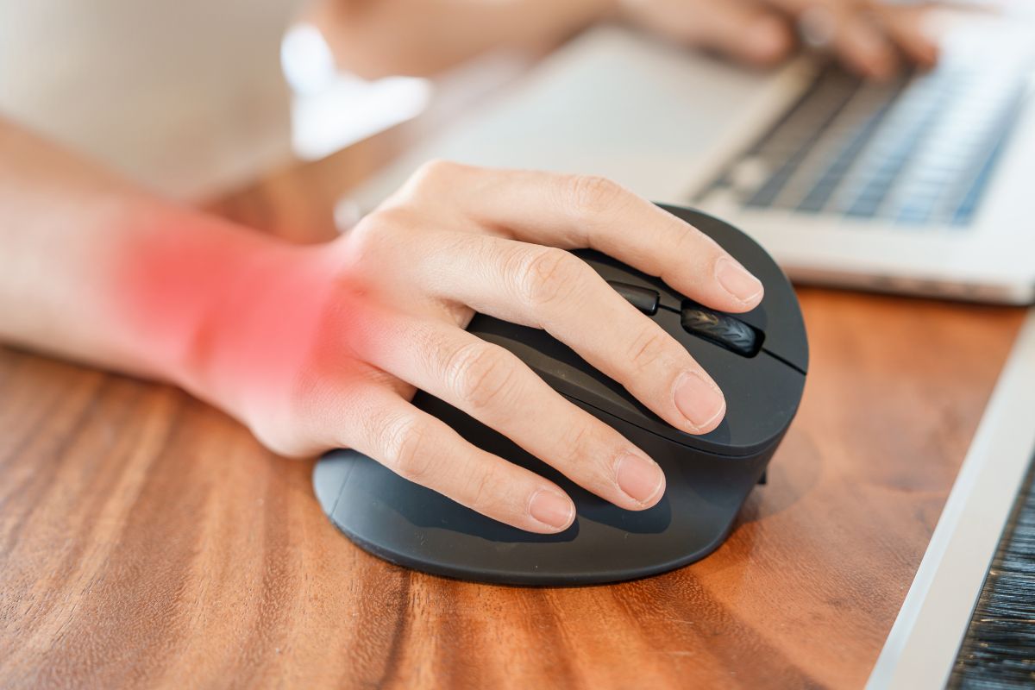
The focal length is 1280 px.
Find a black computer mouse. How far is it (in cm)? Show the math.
Location: (602, 524)
Opposite edges: (374, 554), (806, 342)
Size in pixels = √((806 - 374)² + (554 - 342)²) = 481 px
Real size ≈ 11.0 cm
Depth = focal length · real size / size in pixels = 1280 · 11.0 / 481 = 29.3 cm
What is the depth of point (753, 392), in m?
0.294
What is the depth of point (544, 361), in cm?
29.3
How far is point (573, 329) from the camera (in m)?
0.289
